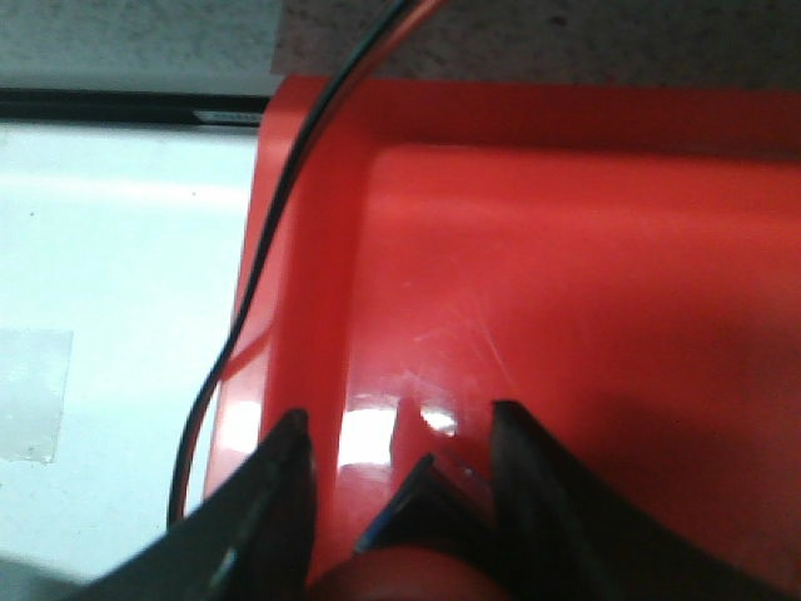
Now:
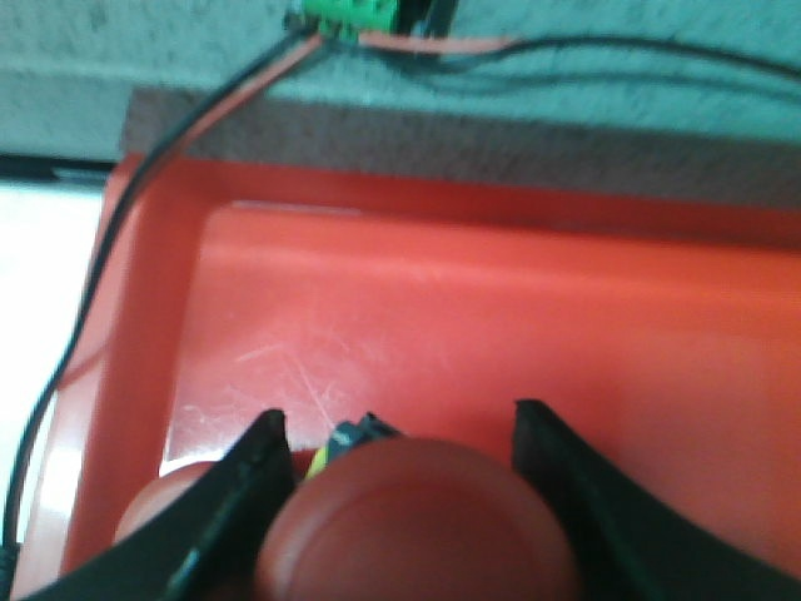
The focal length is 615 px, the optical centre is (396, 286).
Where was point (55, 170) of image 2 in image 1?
[196, 112]
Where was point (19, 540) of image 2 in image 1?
hidden
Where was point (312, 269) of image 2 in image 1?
[503, 226]
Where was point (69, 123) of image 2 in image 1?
[223, 44]
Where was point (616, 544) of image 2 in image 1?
on the gripper
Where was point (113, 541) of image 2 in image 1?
hidden
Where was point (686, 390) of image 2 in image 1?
out of view
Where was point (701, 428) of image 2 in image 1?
out of view
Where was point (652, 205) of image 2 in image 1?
out of view
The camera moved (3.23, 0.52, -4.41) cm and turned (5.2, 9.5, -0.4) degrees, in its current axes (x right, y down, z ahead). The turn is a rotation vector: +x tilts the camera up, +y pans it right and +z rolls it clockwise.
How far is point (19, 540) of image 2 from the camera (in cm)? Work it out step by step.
Same point in image 1: hidden, so can't triangulate
Depth ≈ 19.6 cm
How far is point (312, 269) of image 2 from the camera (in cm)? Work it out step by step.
Same point in image 1: (503, 226)
Lens distortion: small
With the camera's turn undone = (503, 226) rotated by (-5.2, -9.5, 0.4) degrees = (400, 283)
Parallax in x = 400 - 312 = 88 px
Pixels from centre = 400 - 396 = 4 px
Depth = (focal length × move right - pixels from centre × move ahead) / parallax = (615 × 3.23 - 4 × (-4.41)) / 88 = (1986.45 - (-17.64)) / 88 = 2004.09 / 88 = 22.8 cm
